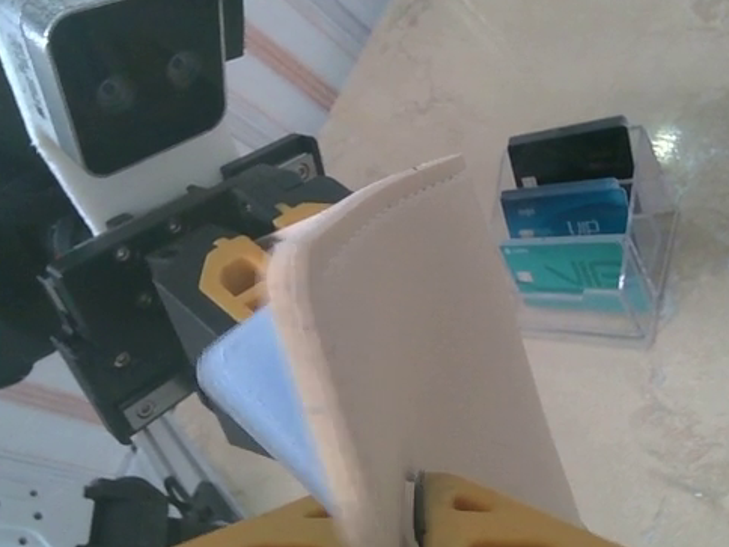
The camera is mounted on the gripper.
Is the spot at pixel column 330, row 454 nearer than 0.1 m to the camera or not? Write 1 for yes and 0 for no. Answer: 1
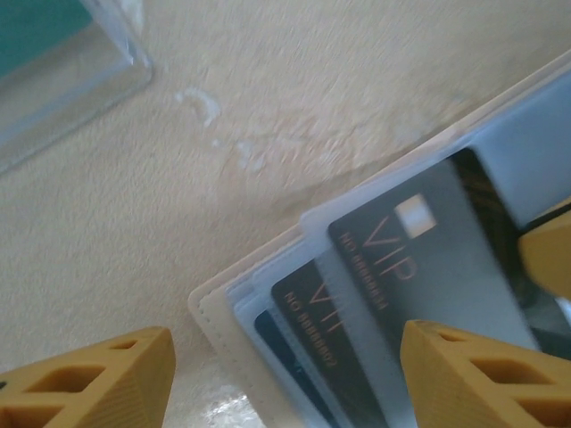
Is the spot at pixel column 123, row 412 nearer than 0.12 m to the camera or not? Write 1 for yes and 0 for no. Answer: 1
